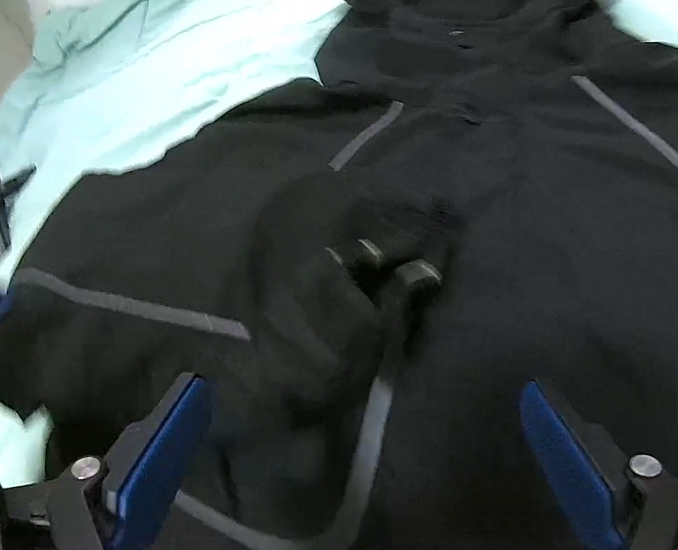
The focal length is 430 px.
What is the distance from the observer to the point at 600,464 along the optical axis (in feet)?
0.219

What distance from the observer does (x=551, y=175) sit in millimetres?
190

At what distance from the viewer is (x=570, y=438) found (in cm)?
7.8

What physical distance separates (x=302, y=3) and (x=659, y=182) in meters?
0.447

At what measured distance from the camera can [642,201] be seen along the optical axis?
0.162 meters

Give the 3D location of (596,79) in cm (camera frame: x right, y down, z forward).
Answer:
(15.1, -11.6, 19.8)

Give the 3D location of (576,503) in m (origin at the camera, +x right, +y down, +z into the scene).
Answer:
(0.049, 0.049, 0.070)

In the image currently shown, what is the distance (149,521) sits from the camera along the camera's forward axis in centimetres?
6.9

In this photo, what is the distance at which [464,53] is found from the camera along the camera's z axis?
245mm

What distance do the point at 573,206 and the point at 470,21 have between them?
0.184m

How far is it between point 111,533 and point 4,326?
16.1 cm

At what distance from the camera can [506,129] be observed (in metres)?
0.214

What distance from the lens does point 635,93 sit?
0.604 ft

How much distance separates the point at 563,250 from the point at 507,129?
8.2 centimetres

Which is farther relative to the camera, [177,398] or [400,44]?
[400,44]

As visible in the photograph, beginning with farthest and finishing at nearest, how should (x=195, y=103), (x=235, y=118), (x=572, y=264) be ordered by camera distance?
(x=195, y=103) → (x=235, y=118) → (x=572, y=264)

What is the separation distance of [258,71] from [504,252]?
32.9 centimetres

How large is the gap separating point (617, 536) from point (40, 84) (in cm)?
112.2

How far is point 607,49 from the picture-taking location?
0.202m

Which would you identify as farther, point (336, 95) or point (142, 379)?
point (336, 95)

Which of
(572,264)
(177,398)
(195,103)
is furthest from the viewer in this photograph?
(195,103)

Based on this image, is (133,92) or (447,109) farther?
(133,92)

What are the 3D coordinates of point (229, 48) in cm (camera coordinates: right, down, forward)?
(-13.6, -27.0, 44.8)
